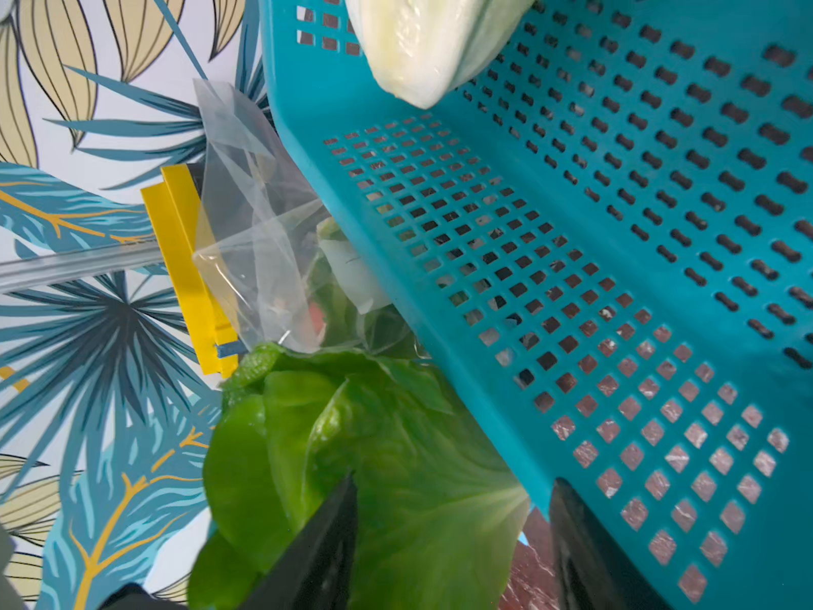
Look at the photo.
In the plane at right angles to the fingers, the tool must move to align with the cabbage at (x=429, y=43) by 1 cm to the left and 12 cm up.
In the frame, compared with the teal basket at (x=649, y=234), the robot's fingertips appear lower.
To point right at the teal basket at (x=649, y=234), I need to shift 9 cm to the right and 4 cm up.
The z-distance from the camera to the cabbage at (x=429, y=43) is 15 cm.
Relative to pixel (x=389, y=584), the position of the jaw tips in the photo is higher.
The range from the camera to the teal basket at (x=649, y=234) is 17 cm.
